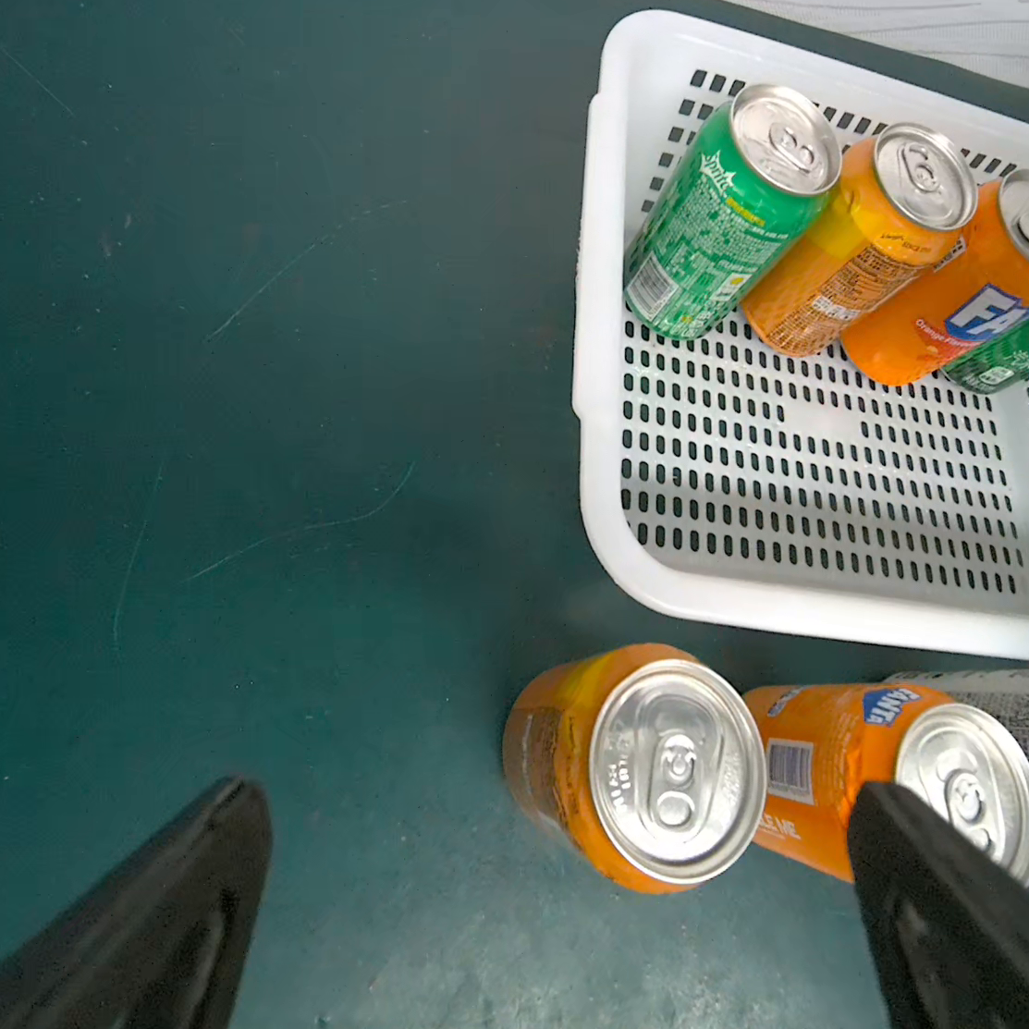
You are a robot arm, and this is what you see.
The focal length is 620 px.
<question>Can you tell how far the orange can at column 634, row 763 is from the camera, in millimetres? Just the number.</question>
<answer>173</answer>
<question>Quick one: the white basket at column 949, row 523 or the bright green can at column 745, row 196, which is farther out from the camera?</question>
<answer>white basket</answer>
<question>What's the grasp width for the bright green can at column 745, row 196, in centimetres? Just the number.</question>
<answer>5.9</answer>
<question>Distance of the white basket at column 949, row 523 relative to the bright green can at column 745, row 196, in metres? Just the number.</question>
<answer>0.227</answer>
